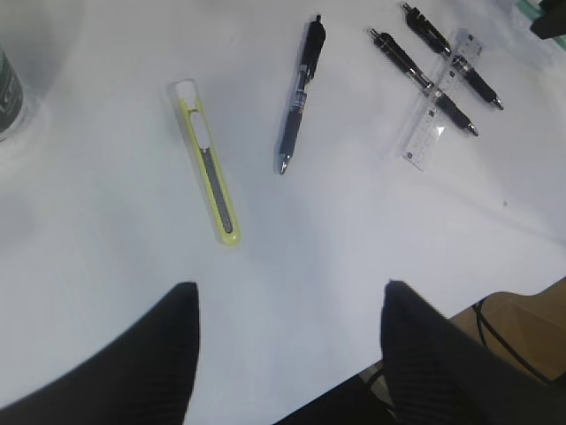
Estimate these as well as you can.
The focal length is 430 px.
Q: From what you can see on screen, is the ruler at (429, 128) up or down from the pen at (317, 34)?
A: down
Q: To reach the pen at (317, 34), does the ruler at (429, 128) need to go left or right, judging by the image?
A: left
